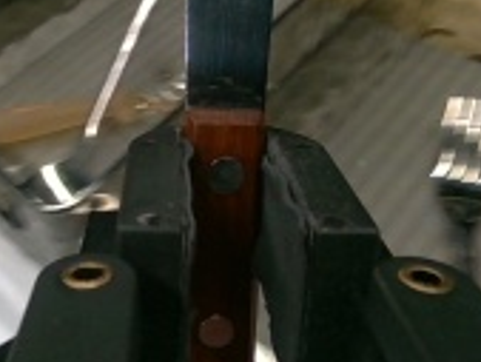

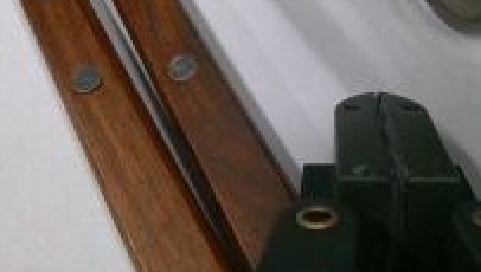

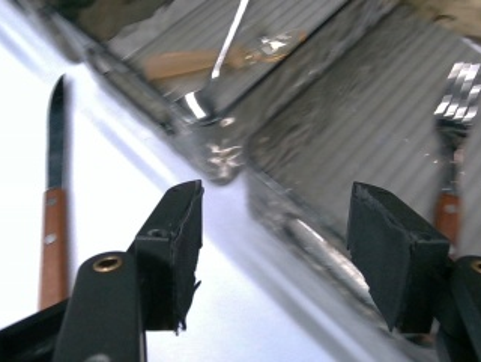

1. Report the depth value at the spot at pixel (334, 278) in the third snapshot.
18.1 centimeters
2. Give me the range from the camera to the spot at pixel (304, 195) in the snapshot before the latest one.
9.3 centimeters
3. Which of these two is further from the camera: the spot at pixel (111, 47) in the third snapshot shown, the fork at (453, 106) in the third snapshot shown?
the spot at pixel (111, 47) in the third snapshot shown
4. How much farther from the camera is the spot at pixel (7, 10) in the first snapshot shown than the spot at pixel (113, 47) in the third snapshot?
5.6 centimeters
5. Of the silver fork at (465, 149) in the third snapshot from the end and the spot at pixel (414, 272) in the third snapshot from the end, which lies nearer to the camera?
the spot at pixel (414, 272) in the third snapshot from the end
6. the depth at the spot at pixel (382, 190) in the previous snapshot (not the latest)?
7.3 centimeters
